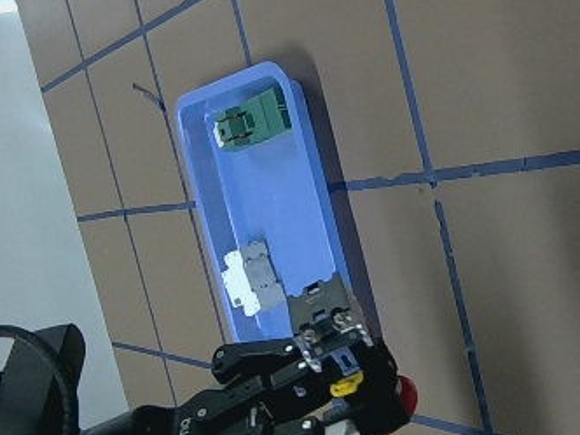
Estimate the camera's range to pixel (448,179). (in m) I'd say 0.675 m.
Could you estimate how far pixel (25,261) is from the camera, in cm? It's roughly 241.8 cm from the lens.
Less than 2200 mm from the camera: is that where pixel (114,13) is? yes
